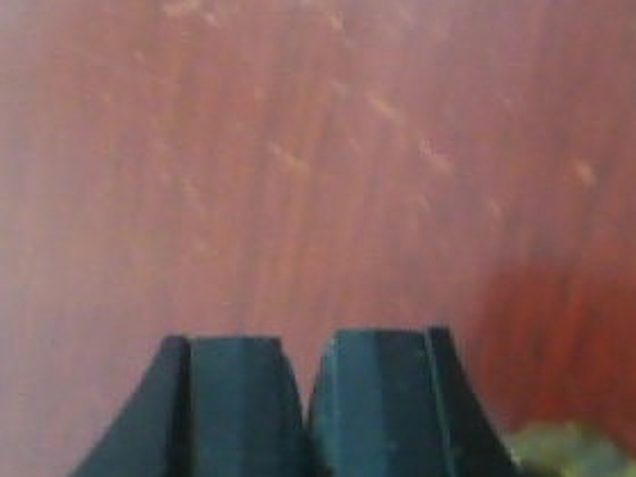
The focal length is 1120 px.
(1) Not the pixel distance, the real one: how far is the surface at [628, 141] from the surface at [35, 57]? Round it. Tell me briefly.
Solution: roughly 13 centimetres
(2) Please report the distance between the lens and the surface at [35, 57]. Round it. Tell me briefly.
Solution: It's 22 centimetres away.
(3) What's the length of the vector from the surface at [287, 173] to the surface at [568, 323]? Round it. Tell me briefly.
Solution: Roughly 5 centimetres in a straight line.
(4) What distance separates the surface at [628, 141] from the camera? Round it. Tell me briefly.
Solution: 12 centimetres, roughly.
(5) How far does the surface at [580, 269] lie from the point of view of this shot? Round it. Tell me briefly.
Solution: Estimated at 13 centimetres.
